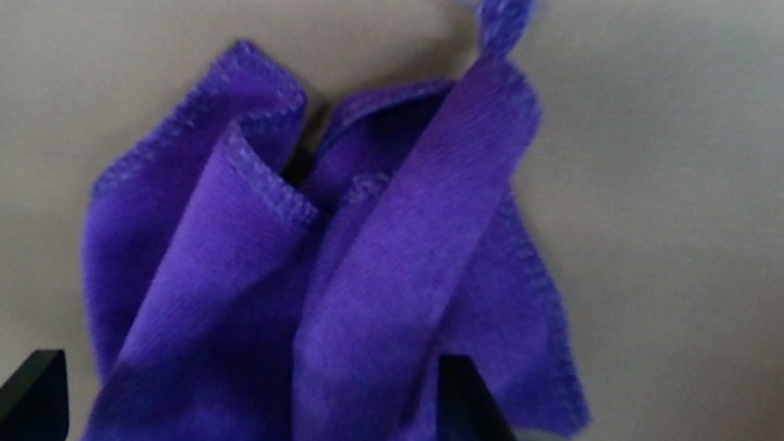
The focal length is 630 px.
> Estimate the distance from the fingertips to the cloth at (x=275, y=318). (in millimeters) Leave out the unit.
25
